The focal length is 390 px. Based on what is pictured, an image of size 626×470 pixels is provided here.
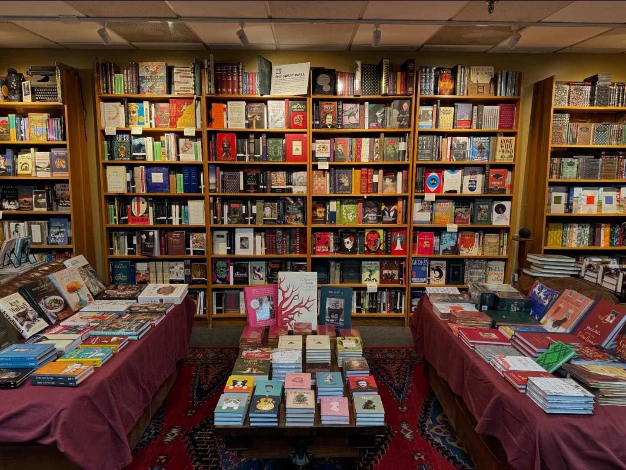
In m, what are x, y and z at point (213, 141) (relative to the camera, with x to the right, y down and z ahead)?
(-1.06, -0.99, 4.09)

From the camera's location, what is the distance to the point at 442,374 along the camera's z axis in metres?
2.56

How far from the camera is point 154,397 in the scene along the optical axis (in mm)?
2697

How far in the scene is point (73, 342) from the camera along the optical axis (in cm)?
223

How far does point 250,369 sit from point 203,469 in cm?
63

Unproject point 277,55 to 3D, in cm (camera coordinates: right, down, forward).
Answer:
(-38, -194, 418)

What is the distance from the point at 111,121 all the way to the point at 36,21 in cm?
102

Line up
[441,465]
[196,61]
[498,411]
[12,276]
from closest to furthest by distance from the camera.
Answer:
[498,411]
[441,465]
[12,276]
[196,61]

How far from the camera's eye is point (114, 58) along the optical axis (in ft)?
13.6

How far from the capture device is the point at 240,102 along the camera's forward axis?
4.02 meters

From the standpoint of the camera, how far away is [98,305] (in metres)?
2.82

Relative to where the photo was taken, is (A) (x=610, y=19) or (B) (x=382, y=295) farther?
(B) (x=382, y=295)

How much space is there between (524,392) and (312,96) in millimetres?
3255

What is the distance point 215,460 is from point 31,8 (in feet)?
11.4

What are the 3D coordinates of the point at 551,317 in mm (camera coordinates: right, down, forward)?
(1582, 547, 2566)

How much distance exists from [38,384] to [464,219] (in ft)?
13.0

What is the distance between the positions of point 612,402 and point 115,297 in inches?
125

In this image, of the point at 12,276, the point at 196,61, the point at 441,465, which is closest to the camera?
the point at 441,465

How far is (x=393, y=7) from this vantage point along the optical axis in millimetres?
2861

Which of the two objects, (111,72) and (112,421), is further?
(111,72)

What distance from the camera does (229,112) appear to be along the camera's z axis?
4023 millimetres

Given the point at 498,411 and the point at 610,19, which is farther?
the point at 610,19

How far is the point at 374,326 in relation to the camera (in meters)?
4.37
